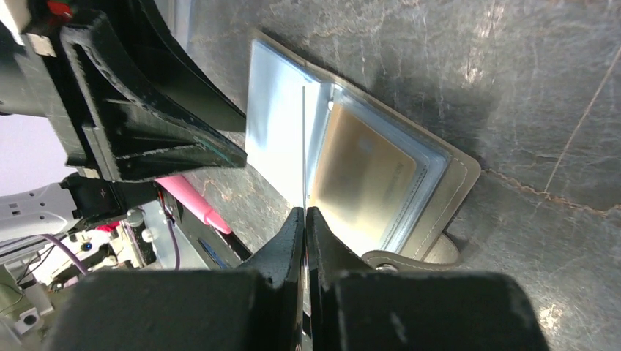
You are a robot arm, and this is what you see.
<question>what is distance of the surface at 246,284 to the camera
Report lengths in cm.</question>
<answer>around 3.3 cm</answer>
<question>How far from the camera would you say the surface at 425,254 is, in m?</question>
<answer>around 0.159 m</answer>
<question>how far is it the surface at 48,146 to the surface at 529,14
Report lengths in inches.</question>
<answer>around 34.9 in</answer>
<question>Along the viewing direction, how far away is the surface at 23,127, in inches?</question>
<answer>around 25.8 in</answer>
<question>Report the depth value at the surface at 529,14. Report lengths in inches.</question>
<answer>around 3.8 in</answer>
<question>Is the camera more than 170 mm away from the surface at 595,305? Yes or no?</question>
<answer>no</answer>
